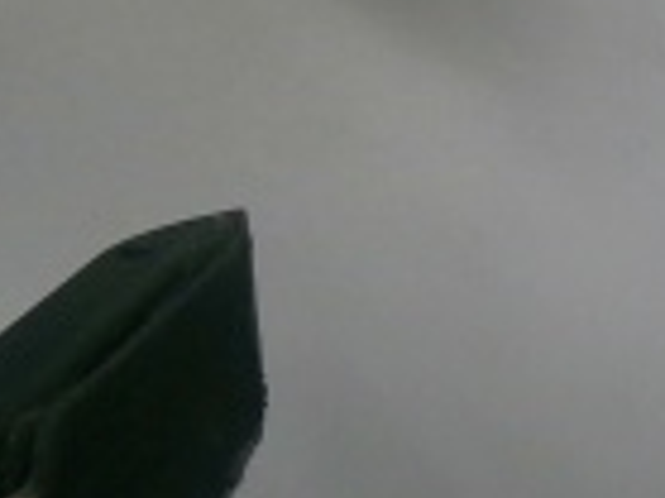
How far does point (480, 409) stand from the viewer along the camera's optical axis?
0.163 m

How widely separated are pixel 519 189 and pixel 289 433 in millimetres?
62

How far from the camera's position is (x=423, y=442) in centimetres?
16.0

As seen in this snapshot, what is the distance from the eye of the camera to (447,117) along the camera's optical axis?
0.672 ft

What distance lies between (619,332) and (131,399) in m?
0.111

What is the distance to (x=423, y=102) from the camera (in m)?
0.208

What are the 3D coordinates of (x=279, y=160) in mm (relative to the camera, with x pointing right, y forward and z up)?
(-9, 201, 17)

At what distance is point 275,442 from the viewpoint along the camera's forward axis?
0.537 feet

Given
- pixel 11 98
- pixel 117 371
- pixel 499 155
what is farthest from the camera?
pixel 11 98

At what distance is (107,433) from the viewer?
7.4 cm

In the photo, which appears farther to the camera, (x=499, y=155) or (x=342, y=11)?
(x=342, y=11)

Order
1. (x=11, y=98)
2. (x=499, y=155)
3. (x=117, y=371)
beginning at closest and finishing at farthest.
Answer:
(x=117, y=371) → (x=499, y=155) → (x=11, y=98)

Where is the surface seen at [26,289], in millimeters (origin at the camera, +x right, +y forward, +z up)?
(-48, 186, -6)

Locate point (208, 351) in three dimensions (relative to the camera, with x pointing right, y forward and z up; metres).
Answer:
(-0.009, 0.087, -0.008)

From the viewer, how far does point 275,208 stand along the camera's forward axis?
19.4 centimetres

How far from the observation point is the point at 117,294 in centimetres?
8.1

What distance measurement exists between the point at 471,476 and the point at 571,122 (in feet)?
0.258

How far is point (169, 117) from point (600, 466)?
10.7 centimetres

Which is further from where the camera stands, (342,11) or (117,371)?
(342,11)

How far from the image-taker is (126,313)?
79mm

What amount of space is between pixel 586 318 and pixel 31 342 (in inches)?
4.45

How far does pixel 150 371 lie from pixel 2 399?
0.011 meters
